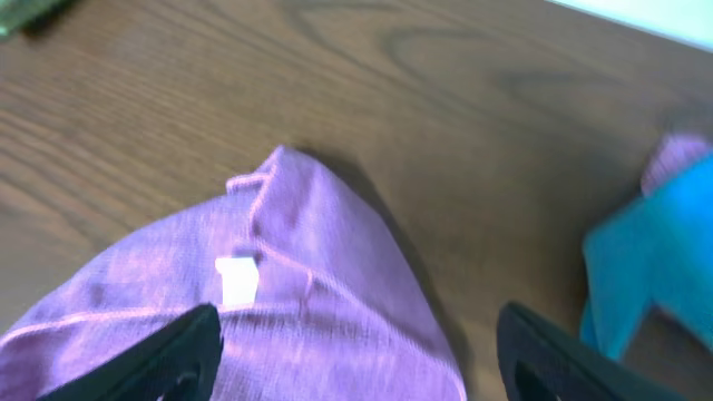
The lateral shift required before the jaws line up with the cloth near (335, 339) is 1.1 centimetres left.
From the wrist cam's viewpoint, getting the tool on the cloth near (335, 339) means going down.
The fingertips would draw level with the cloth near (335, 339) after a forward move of 9.6 centimetres.
